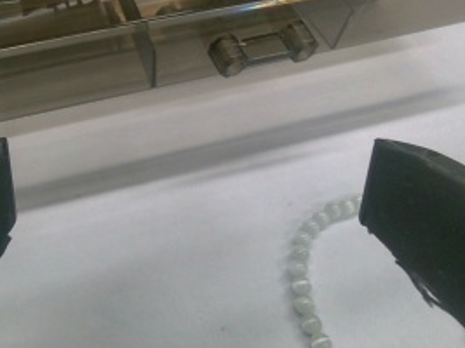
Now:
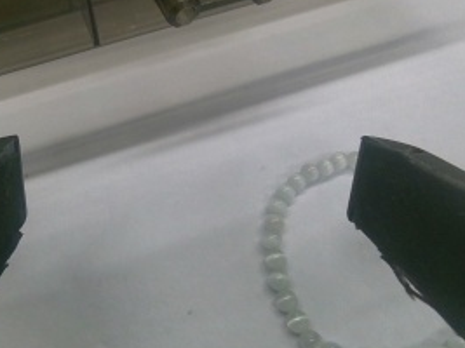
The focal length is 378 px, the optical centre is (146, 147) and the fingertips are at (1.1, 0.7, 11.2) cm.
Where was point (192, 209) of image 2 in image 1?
[226, 236]
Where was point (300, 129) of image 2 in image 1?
[324, 171]
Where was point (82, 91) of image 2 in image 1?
[129, 124]
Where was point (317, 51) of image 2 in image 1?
[341, 102]
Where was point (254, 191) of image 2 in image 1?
[282, 223]
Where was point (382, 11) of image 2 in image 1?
[400, 70]
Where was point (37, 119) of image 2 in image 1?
[87, 146]
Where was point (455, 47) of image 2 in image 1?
out of view
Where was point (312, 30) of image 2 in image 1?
[337, 83]
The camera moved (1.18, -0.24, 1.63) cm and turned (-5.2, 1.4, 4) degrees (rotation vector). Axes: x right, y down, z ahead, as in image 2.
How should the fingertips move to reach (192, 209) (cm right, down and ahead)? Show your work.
Match in image 1: (226, 236)
Lens distortion: small
With the camera's turn undone = (226, 236) rotated by (5.2, -1.4, -4) degrees = (220, 195)
Shift in x = 220 − 192 = 28 px
Pixels from centre = 220 − 146 = 74 px
Depth = (focal length × move right − pixels from centre × move ahead) / shift = (378 × 1.18 − 74 × 1.63) / 28 = (446.04 − 120.62) / 28 = 325.42 / 28 = 11.6 cm
Right of the camera = (x − centre x) × depth / focal length = (192 − 146) × 11.6 / 378 = 1.4 cm
Down from the camera = (y − centre y) × depth / focal length = (209 − 147) × 11.6 / 378 = 1.9 cm
From the fingertips = (right, down, depth) − fingertips = (1.4, 1.9, 11.6) − (1.1, 0.7, 11.2) = (0.3, 1.2, 0.4) cm
Between the fingers? maybe
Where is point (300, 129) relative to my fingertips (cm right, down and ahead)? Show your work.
Match in image 1: (324, 171)
Lens distortion: small
With the camera's turn undone = (324, 171) rotated by (5.2, -1.4, -4) degrees = (313, 125)
Shift in x = 313 − 300 = 13 px
Pixels from centre = 313 − 146 = 167 px
Depth = (focal length × move right − pixels from centre × move ahead) / shift = (378 × 1.18 − 167 × 1.63) / 13 = (446.04 − 272.21) / 13 = 173.83 / 13 = 13.4 cm
Right of the camera = (x − centre x) × depth / focal length = (300 − 146) × 13.4 / 378 = 5.5 cm
Down from the camera = (y − centre y) × depth / focal length = (129 − 147) × 13.4 / 378 = -0.6 cm
From the fingertips = (right, down, depth) − fingertips = (5.5, -0.6, 13.4) − (1.1, 0.7, 11.2) = (4.4, -1.3, 2.2) cm
Between the fingers? no
